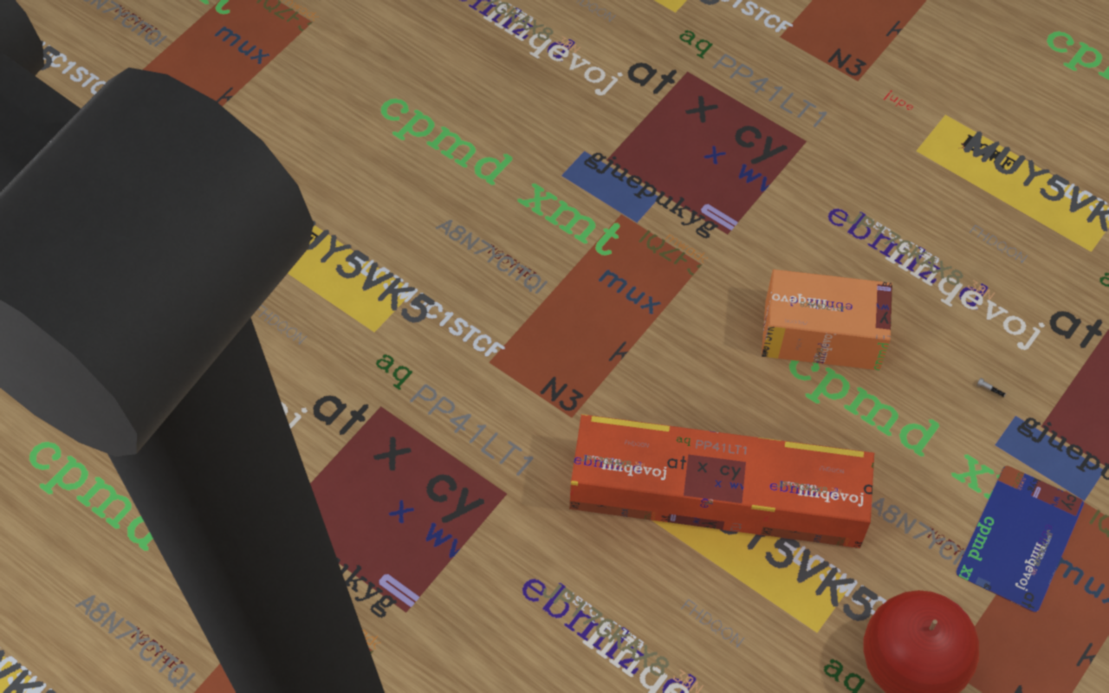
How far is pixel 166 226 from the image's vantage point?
409mm

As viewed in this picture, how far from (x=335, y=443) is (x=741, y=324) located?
0.914 ft

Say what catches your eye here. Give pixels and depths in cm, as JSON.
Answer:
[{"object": "box", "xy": [827, 320], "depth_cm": 115.1}]

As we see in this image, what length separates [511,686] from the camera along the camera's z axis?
1.066 m

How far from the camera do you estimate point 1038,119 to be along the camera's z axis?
1.286m

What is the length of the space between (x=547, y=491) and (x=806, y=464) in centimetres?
16.2

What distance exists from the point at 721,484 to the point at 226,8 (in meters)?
0.531

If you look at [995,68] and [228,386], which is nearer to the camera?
[228,386]

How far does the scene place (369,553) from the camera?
1.108 m

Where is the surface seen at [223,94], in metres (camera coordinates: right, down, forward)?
(-0.236, -0.179, 1.284)

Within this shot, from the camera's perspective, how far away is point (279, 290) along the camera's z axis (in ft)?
3.944

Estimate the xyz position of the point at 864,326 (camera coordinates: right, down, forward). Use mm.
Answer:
(198, -13, 1149)

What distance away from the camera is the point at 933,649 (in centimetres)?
101.9

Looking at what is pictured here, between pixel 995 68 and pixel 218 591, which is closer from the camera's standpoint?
pixel 218 591

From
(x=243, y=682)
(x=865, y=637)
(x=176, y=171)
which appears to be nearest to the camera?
(x=176, y=171)

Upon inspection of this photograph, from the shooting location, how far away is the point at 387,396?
1163 mm

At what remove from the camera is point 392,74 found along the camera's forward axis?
129.6cm

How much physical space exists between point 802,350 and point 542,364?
169 millimetres
